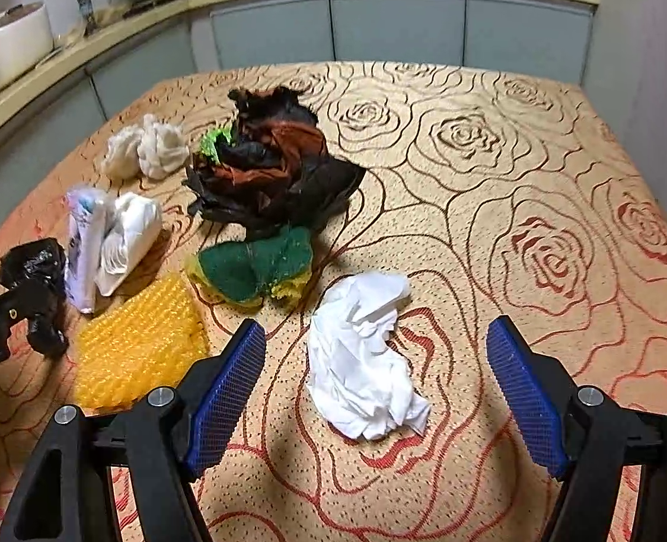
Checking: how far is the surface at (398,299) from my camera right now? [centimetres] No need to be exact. approximately 17 centimetres
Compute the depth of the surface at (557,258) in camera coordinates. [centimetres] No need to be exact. approximately 19 centimetres
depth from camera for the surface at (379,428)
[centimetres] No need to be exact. approximately 13 centimetres
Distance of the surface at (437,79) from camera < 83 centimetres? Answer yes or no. yes
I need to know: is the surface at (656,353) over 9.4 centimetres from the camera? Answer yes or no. yes
